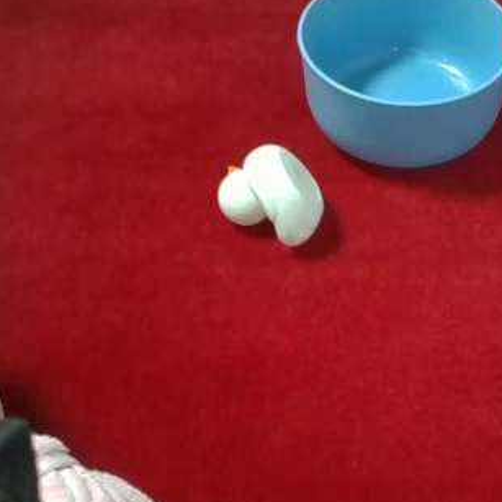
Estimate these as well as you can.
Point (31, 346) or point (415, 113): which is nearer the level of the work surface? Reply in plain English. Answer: The one that's lower is point (31, 346).
